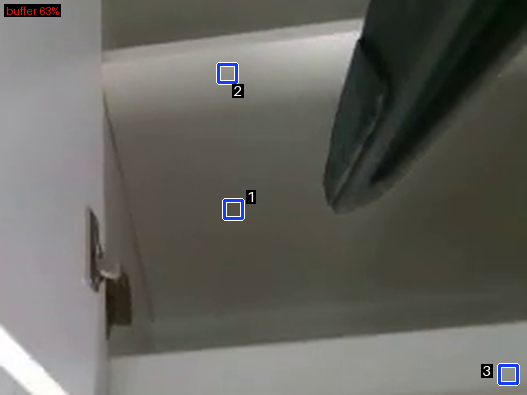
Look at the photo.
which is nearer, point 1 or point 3 Point 3
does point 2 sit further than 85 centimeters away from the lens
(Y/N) N
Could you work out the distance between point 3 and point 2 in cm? 34.3 centimeters
